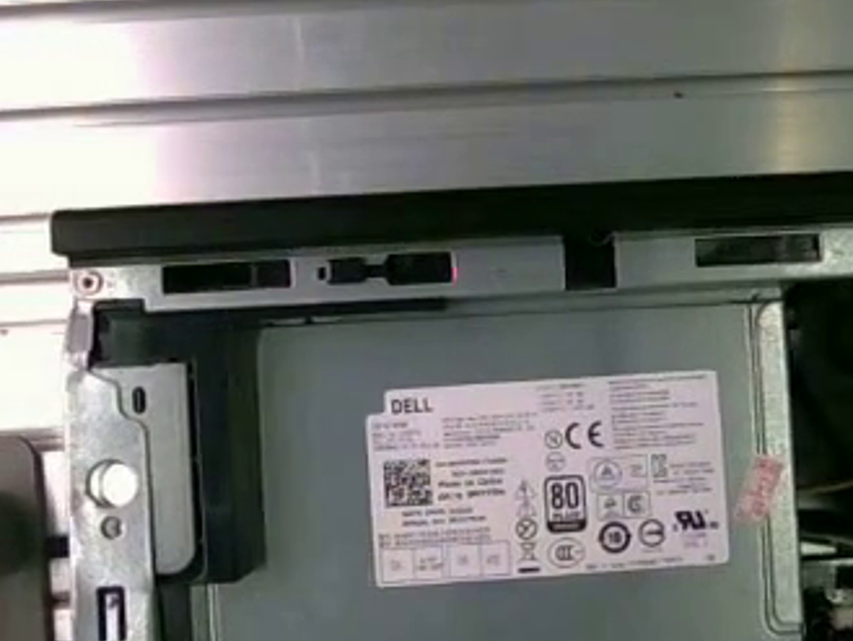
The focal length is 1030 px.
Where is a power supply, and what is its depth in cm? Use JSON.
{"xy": [499, 481], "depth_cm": 22.3}
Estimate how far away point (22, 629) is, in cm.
37.0
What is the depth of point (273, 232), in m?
0.212
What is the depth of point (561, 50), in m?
0.387
